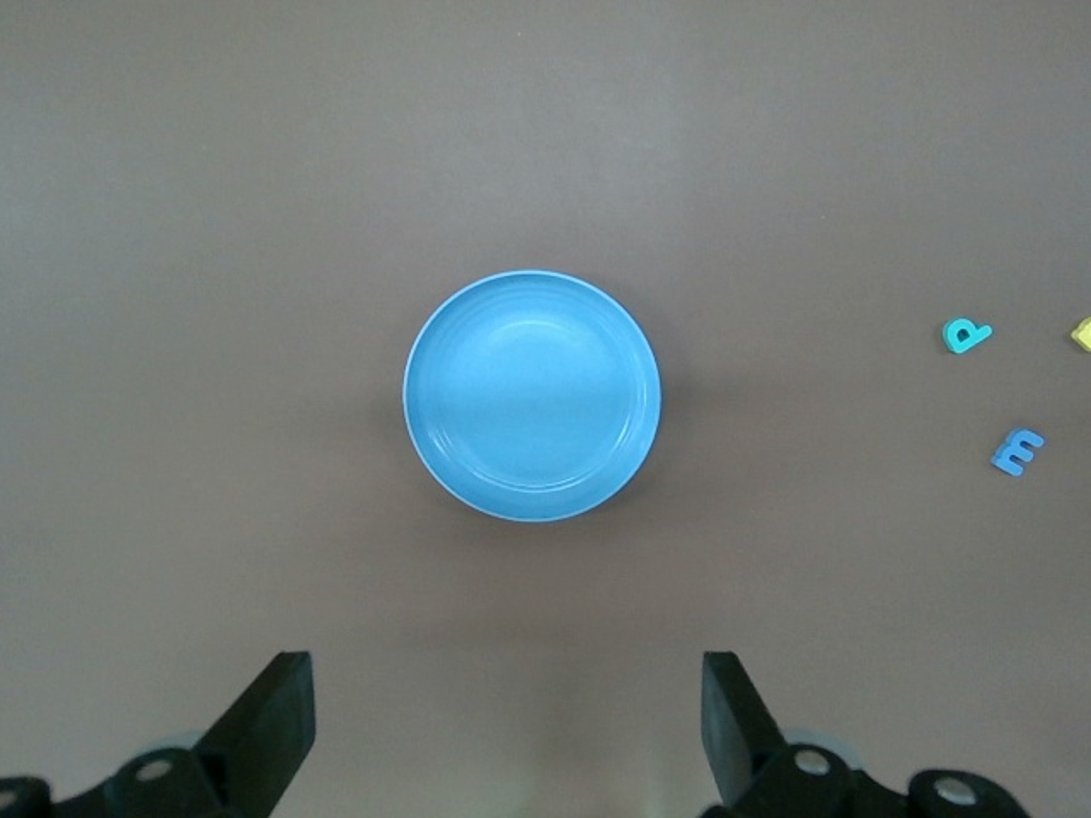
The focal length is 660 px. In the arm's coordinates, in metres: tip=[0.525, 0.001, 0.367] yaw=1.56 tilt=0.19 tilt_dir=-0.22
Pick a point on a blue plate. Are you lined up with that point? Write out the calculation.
Blue plate: at (532, 375)
Going straight down, the gripper lands at: (555, 371)
Gap right in the image: about -0.018 m
Gap up in the image: about -0.003 m
Image right, in the arm's axes = (cos(yaw), sin(yaw)) = (cos(1.56), sin(1.56)) = (0.011, 1.000)
Image up, in the arm's axes = (-sin(yaw), cos(yaw)) = (-1.000, 0.011)
Move = gap right * image right + gap up * image up = -0.018 * (0.011, 1.000) + (-0.003) * (-1.000, 0.011) = (0.003, -0.018) m
New position = tip + move = (0.525, 0.001) + (0.003, -0.018) = (0.528, -0.017) m
Distance to move = sqrt(0.003^2 + (-0.018)^2) = 0.018 m
Lined up (within 0.02 m)? 0.018 < 0.02, so yes
